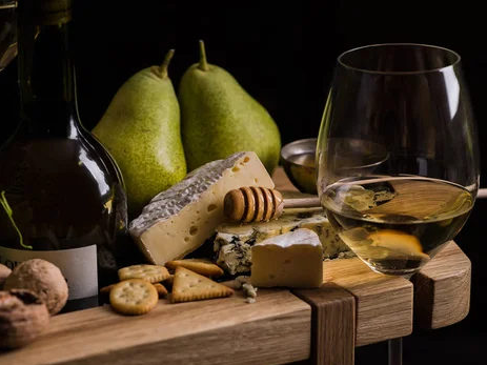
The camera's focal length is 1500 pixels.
1. In the real world, how wide is the cheese slice at pixel (194, 207)?
Roughly 3.8 centimeters
2. Please estimate how far the green pear at pixel (145, 134) lies from the honey dipper at pixel (260, 204).
Roughly 13.0 centimeters
3. Let's figure out how wide the honey dipper is.
Roughly 2.1 centimeters
4. Find the distance between the honey dipper and the camera.
Roughly 91.8 centimeters
